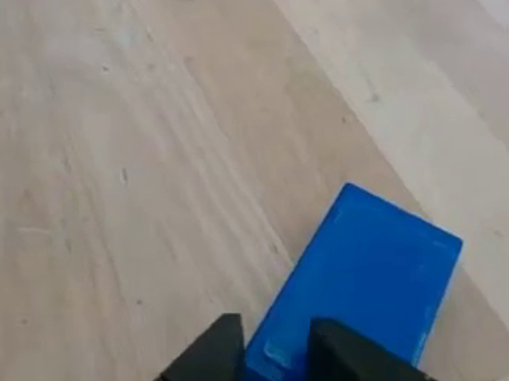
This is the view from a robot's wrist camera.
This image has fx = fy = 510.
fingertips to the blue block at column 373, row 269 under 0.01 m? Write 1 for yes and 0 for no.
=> 0
